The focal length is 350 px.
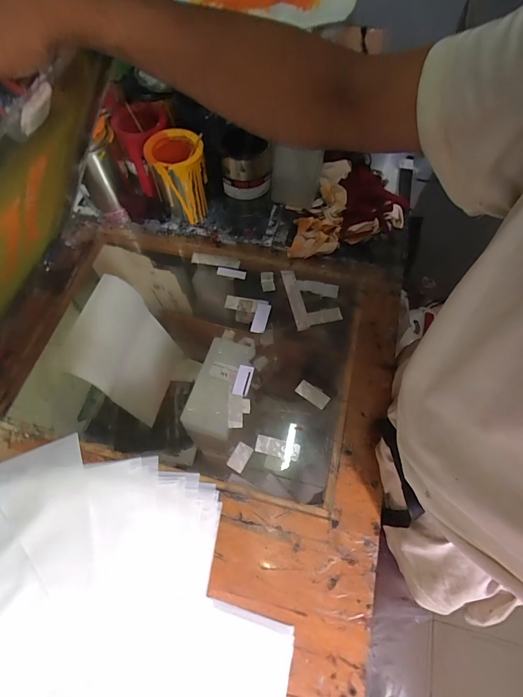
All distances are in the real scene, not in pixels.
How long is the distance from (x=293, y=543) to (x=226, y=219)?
62.6cm

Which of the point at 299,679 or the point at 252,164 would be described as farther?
the point at 252,164

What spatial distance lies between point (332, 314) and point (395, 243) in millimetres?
216

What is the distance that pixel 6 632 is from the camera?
0.436 m

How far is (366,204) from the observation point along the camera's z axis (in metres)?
0.739

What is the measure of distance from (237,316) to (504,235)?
465mm

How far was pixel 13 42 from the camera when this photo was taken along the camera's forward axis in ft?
1.078

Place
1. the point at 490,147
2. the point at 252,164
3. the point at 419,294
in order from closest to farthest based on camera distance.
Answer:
1. the point at 490,147
2. the point at 252,164
3. the point at 419,294

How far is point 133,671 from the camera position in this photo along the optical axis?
415mm

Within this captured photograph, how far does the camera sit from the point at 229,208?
761 millimetres

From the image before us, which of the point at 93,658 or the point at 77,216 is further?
the point at 77,216

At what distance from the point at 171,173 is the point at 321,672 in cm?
78.5

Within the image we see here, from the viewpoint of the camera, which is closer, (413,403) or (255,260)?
(413,403)

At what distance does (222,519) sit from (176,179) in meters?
0.591

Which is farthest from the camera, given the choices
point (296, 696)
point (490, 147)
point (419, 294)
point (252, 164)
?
point (419, 294)

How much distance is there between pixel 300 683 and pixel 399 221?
0.778m

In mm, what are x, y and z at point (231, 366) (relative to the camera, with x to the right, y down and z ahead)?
(-61, 37, 701)

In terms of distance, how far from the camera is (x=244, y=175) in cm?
67.6

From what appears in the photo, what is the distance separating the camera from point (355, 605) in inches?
18.19

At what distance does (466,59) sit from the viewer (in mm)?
260

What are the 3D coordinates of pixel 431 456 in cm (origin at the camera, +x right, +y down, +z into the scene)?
(16.5, 10.5, 33.8)

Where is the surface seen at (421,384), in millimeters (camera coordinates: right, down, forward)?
(171, 39, 372)

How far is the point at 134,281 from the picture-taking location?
86.8 centimetres
